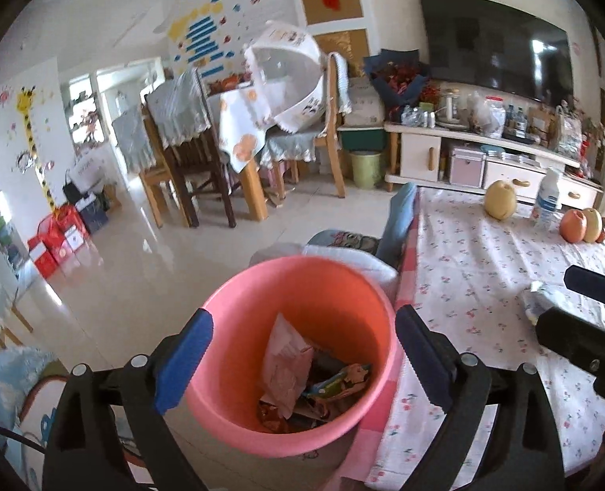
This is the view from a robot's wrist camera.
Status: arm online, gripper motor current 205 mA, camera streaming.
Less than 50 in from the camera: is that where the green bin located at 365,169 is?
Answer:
no
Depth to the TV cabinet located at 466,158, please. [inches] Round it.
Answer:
44 in
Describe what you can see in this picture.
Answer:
A pink bucket with some rubbish in it is held between two black gripper arms beside a table with a patterned cloth, in a home with a dining table, chairs and a wall-mounted TV behind.
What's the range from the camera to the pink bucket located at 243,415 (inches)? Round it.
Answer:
10 in
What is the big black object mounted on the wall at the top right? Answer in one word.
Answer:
Television
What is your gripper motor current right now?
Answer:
205 mA
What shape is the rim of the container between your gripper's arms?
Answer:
Round
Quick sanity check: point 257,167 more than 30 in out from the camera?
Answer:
yes
